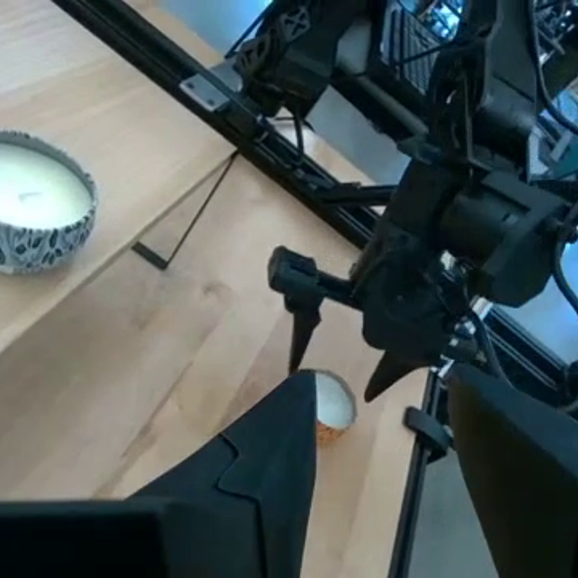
Q1. Give the up/down error between the gripper's forward axis and the white candle at pixel (21, 187), measured in the wrist camera view.
A) down 2.2 cm
B) up 2.2 cm
A1. B)

Q2. How far forward along the gripper's axis does the white candle at pixel (21, 187) sit relative to the gripper's fingertips?
A) 22.0 cm
B) 13.2 cm
A2. B)

Q3. Relative to the gripper, how far over to the left or right is the white candle at pixel (21, 187)?
A) left 14.6 cm
B) right 14.6 cm
A3. A)

